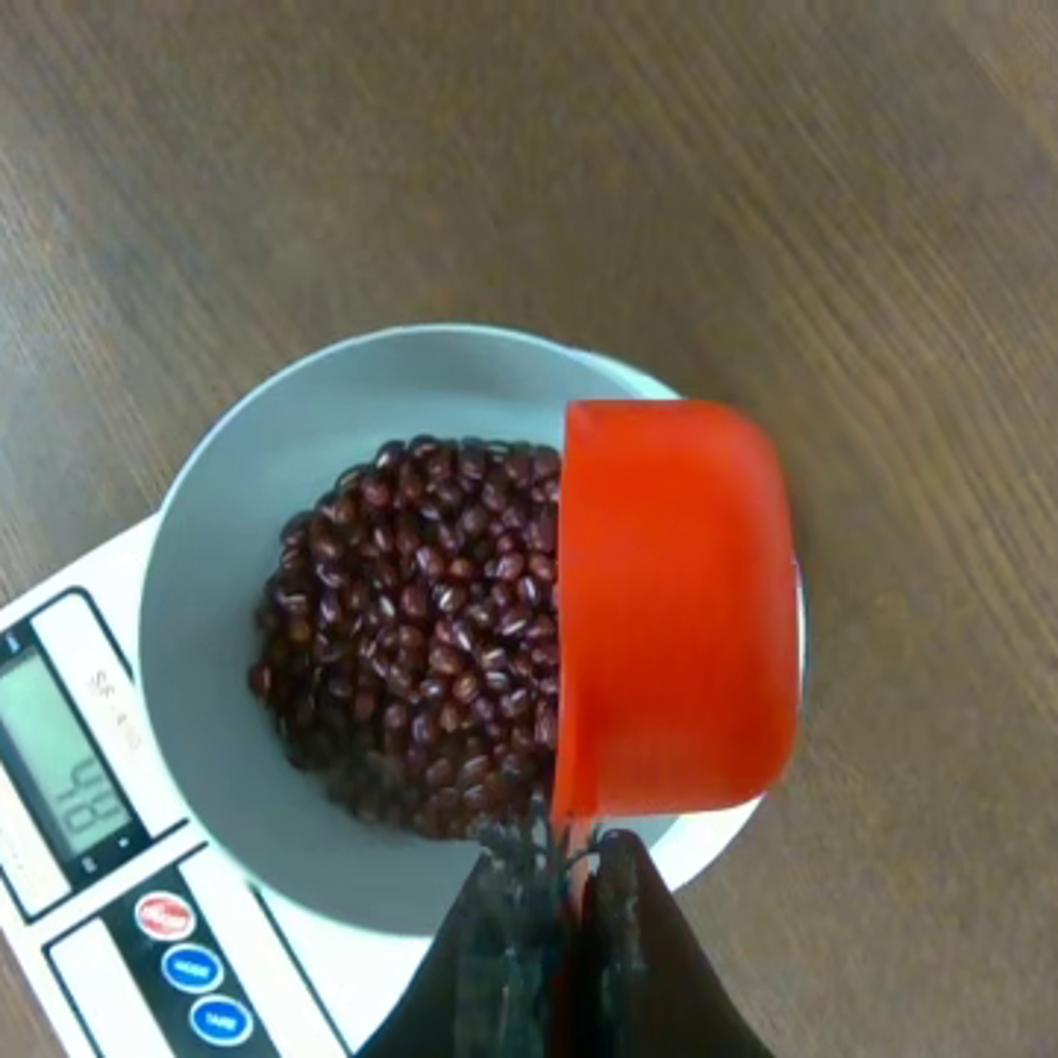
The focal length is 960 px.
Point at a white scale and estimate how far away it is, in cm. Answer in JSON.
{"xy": [183, 968], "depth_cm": 23.4}
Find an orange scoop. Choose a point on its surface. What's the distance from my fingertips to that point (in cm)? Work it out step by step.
Where the fingertips would meet: pixel (580, 877), depth ≈ 9.5 cm
Orange scoop: pixel (680, 583), depth ≈ 10.3 cm
Forward = object depth - fingertip depth = 10.3 - 9.5 = 0.8 cm
Right of the fingertips ≈ 1.1 cm
Down from the fingertips ≈ -2.9 cm
Total distance = sqrt(forward^2 + right^2 + down^2) = sqrt(0.8^2 + 1.1^2 + (-2.9)^2) = 3.2 cm
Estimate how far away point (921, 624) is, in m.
0.276
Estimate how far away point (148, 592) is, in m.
0.184
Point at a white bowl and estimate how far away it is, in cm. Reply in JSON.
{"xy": [445, 380], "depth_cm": 21.1}
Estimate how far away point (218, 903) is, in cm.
23.5
